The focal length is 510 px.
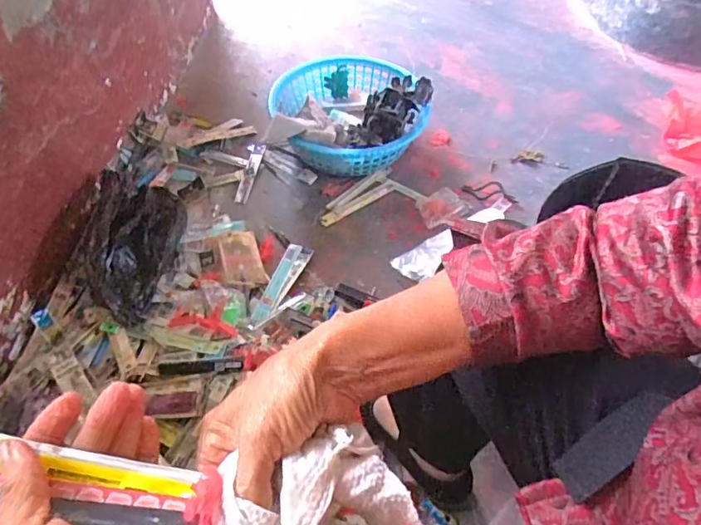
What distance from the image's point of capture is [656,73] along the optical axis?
4.436 ft

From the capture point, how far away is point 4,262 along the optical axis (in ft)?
2.539

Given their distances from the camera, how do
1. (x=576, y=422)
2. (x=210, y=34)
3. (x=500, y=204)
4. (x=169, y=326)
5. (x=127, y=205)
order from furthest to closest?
(x=210, y=34) > (x=500, y=204) > (x=127, y=205) > (x=169, y=326) > (x=576, y=422)

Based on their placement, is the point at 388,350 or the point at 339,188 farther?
the point at 339,188

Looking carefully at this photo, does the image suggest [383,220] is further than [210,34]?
No

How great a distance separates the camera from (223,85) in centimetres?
128.4

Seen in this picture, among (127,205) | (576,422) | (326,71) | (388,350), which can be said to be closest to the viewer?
(388,350)

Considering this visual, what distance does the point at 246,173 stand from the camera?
42.57 inches

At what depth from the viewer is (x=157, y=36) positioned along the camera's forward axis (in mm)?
1166

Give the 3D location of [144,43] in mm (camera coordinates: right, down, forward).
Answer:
(-443, -471, 1106)

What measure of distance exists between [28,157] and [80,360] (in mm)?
325

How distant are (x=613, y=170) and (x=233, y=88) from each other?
88.5cm

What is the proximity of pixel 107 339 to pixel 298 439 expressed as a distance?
25.11 inches

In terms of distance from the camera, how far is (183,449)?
27.31 inches

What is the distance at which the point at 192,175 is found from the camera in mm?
1070

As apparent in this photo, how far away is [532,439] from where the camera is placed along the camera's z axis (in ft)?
1.376

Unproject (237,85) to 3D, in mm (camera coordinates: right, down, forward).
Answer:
(-283, -444, 1291)

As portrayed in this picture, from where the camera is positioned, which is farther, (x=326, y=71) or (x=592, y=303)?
(x=326, y=71)

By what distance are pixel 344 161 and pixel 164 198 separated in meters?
0.349

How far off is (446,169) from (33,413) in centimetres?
86.0

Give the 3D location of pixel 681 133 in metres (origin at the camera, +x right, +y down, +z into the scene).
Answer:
(0.744, -0.290, 1.154)

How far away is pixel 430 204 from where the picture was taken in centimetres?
102.0

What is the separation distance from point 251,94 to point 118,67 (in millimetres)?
322
